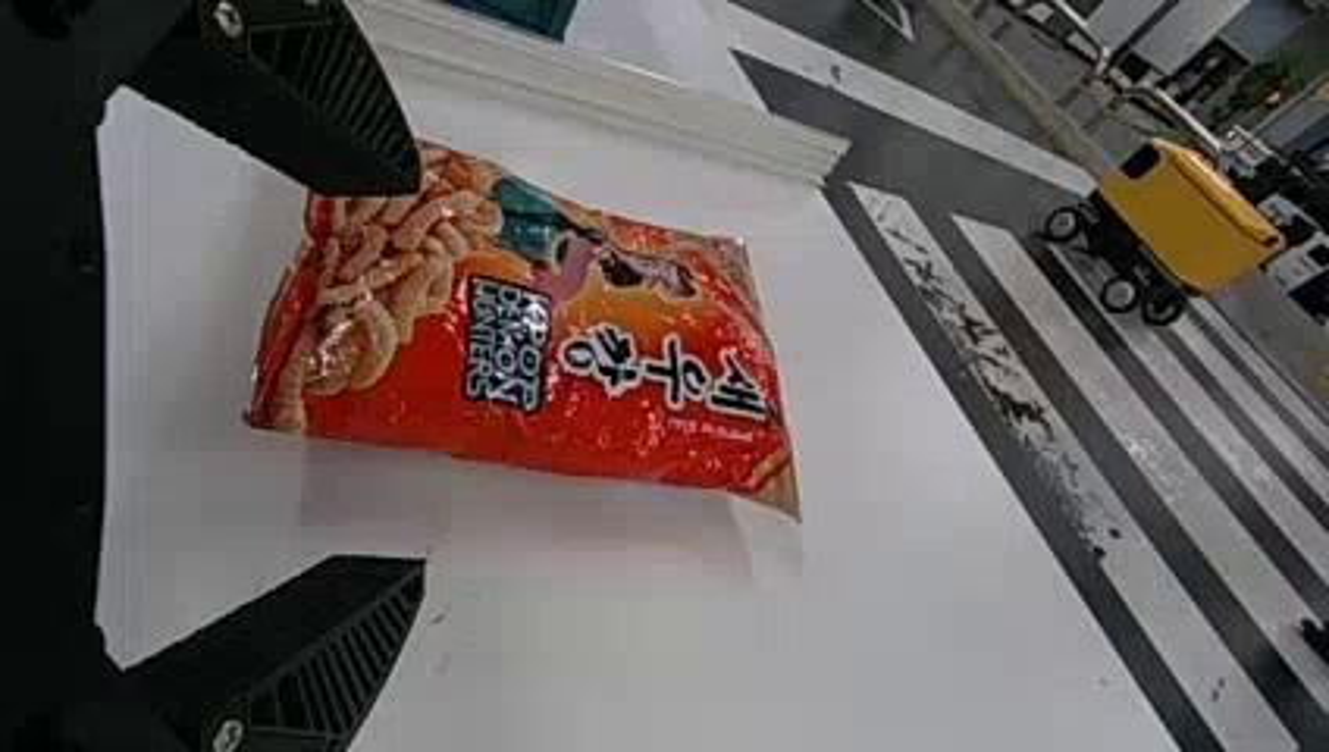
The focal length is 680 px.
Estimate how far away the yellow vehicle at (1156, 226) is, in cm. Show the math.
Physical span ≈ 76.5 cm
Edges: (1118, 173), (1204, 292)
Span in the image = √((1204 − 1118)² + (292 − 173)²) = 147 px
Distance = focal length × physical span ÷ span in the image = 680 × 76.5 ÷ 147 = 353.9 cm
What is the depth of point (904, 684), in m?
0.306
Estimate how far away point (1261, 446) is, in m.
3.505
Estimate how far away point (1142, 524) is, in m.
2.259
